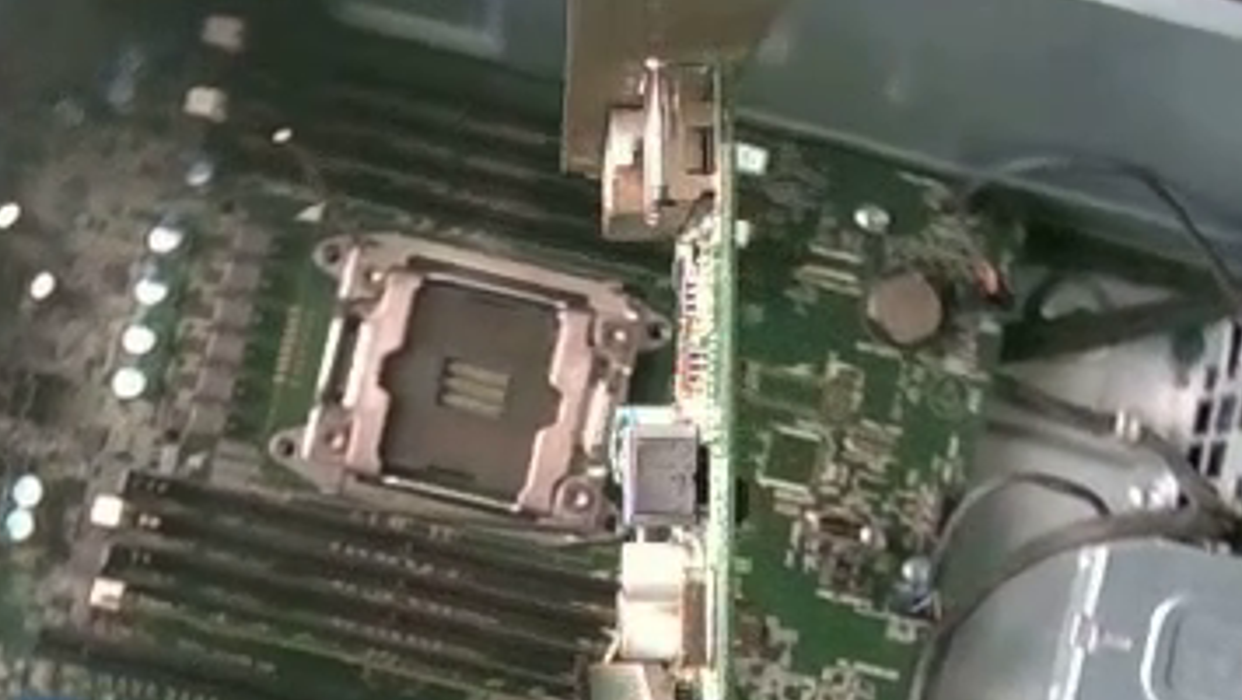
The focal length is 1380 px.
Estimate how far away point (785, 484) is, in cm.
39.2
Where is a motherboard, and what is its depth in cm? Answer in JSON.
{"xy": [302, 407], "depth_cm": 38.7}
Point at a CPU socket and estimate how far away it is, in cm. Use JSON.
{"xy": [474, 365], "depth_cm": 38.7}
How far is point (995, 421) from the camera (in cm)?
40.6
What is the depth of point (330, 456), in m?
0.383
